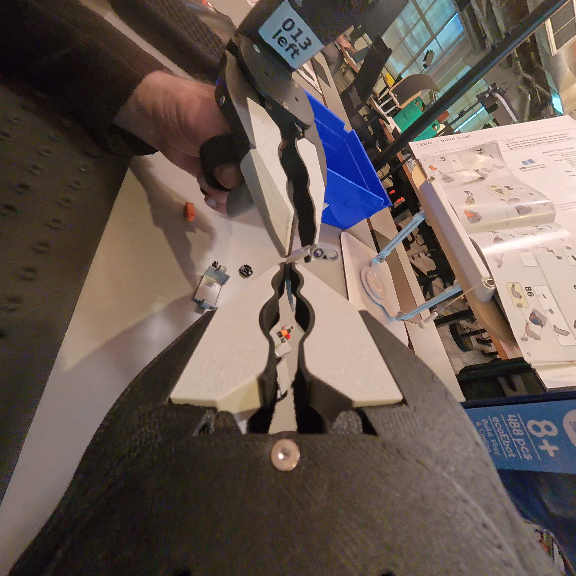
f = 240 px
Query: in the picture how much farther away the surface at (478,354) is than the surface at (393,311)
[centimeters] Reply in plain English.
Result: Depth-wise, the surface at (478,354) exceeds the surface at (393,311) by 268.6 cm.
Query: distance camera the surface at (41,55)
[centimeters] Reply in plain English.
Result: Along the camera's viewing axis, the surface at (41,55) is 18.6 cm out.
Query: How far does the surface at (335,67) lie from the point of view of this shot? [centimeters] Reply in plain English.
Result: The camera sees the surface at (335,67) at a depth of 336.1 cm.
